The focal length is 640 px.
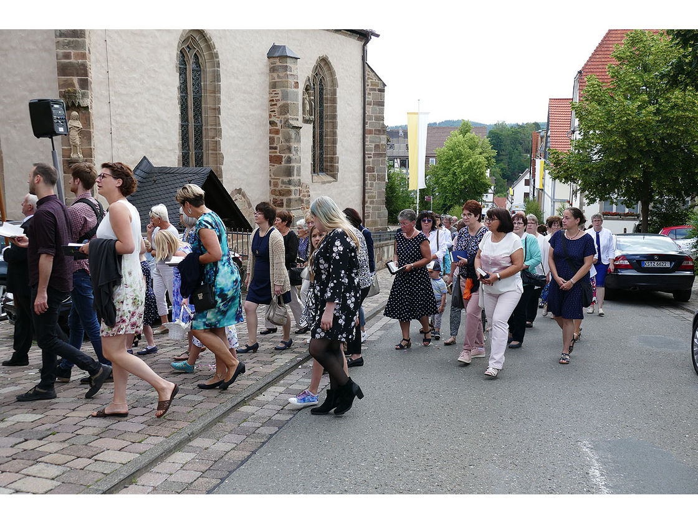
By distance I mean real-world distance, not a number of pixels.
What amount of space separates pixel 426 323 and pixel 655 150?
15.5 metres

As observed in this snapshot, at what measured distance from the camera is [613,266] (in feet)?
42.8

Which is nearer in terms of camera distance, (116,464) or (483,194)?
(116,464)

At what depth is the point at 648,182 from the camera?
70.1 ft

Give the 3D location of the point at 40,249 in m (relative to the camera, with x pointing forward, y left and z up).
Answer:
(5.25, 2.54, 0.09)

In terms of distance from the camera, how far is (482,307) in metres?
7.39

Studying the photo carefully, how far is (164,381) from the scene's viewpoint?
521 cm

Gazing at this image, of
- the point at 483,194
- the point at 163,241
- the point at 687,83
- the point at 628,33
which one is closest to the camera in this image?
the point at 163,241

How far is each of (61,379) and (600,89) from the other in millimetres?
20385

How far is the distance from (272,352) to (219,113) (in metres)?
11.5

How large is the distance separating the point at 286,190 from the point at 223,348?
14.2 metres

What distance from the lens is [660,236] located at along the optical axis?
14430mm

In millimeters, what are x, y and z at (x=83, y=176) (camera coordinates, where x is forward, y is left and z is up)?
(5773, 2406, 770)

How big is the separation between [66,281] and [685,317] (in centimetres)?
1046

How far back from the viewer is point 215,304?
565cm

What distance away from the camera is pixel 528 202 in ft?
195

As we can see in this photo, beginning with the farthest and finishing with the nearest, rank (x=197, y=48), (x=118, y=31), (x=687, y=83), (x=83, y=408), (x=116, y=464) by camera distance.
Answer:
(x=197, y=48) > (x=118, y=31) > (x=687, y=83) > (x=83, y=408) > (x=116, y=464)

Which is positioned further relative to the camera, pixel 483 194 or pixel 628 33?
pixel 483 194

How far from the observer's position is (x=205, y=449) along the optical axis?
4660mm

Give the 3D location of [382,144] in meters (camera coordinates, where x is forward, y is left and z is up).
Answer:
(27.27, -1.45, 5.00)

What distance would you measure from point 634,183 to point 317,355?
63.3 feet

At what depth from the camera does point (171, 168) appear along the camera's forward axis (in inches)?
572

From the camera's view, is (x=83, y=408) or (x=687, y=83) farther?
(x=687, y=83)
